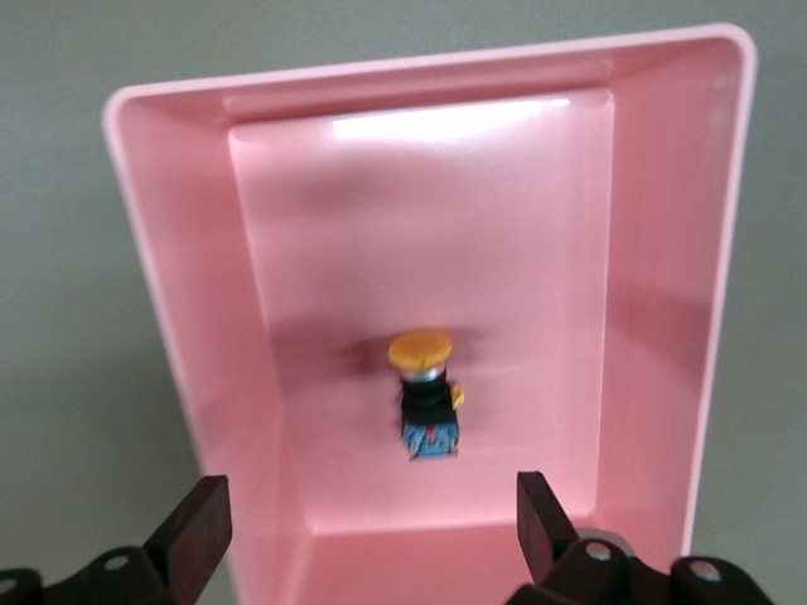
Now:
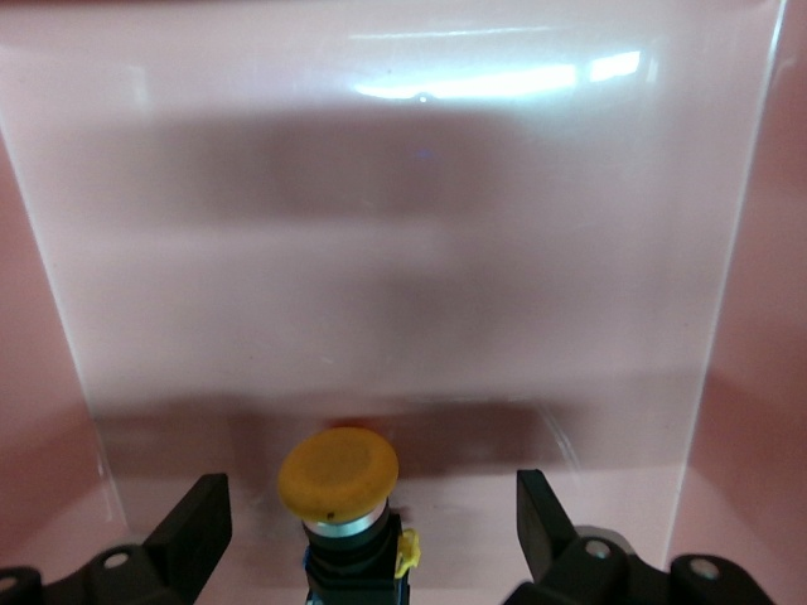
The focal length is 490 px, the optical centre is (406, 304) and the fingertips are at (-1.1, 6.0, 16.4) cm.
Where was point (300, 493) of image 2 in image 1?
[401, 357]
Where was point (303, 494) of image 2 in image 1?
[402, 358]
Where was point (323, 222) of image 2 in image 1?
[397, 216]
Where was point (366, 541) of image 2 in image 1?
[434, 386]
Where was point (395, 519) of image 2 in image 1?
[446, 384]
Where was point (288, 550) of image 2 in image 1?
[381, 416]
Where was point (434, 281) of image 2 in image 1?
[457, 245]
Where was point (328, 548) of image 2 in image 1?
[415, 390]
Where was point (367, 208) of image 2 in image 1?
[420, 208]
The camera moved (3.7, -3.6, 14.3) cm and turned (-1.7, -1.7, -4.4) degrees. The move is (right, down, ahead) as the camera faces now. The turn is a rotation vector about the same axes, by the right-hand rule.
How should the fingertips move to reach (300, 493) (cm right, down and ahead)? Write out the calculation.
In image 1: (401, 357)
Lens distortion: small
With the camera's turn undone = (401, 357) rotated by (1.7, 1.7, 4.4) degrees = (412, 342)
Disparity in y = 342 - 493 = -151 px
Pixels from centre = 342 - 304 = 38 px
Depth = (focal length * move down - pixels from centre * move ahead) / disparity = (490 * (-3.6) - 38 * 14.3) / (-151) = (-1764 - 543.4) / (-151) = -2307.4 / (-151) = 15.3 cm
Right of the camera = (x - centre x) * depth / focal length = (300 - 406) * 15.3 / 490 = -3.3 cm
Down from the camera = (y - centre y) * depth / focal length = (493 - 304) * 15.3 / 490 = 5.9 cm
Offset = (right, down, depth) - fingertips = (-3.3, 5.9, 15.3) - (-1.1, 6.0, 16.4) = (-2.2, -0.1, -1.1) cm
Between the fingers? maybe
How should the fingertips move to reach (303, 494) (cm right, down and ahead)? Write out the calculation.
In image 1: (402, 358)
Lens distortion: small
With the camera's turn undone = (402, 358) rotated by (1.7, 1.7, 4.4) degrees = (413, 343)
Disparity in y = 343 - 494 = -151 px
Pixels from centre = 343 - 304 = 39 px
Depth = (focal length * move down - pixels from centre * move ahead) / disparity = (490 * (-3.6) - 39 * 14.3) / (-151) = (-1764 - 557.7) / (-151) = -2321.7 / (-151) = 15.4 cm
Right of the camera = (x - centre x) * depth / focal length = (303 - 406) * 15.4 / 490 = -3.2 cm
Down from the camera = (y - centre y) * depth / focal length = (494 - 304) * 15.4 / 490 = 6.0 cm
Offset = (right, down, depth) - fingertips = (-3.2, 6.0, 15.4) - (-1.1, 6.0, 16.4) = (-2.1, 0.0, -1.0) cm
Between the fingers? maybe
